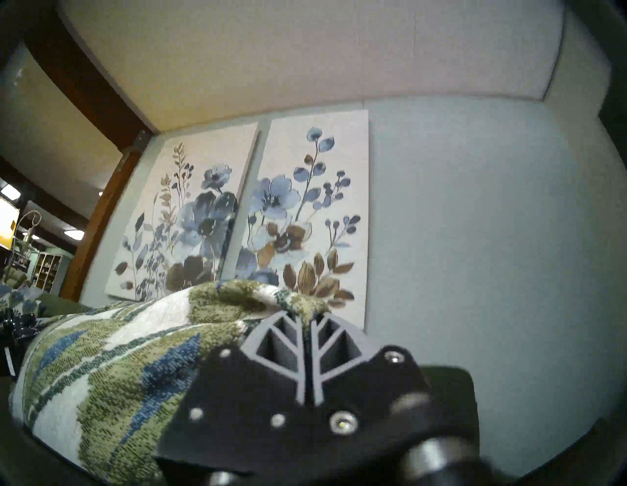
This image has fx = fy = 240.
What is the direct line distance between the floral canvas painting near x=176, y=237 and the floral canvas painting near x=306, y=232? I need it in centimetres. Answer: 76.1 centimetres.
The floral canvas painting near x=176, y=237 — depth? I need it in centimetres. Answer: 129.9 centimetres.
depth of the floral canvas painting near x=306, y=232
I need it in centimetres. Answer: 111.8 centimetres.
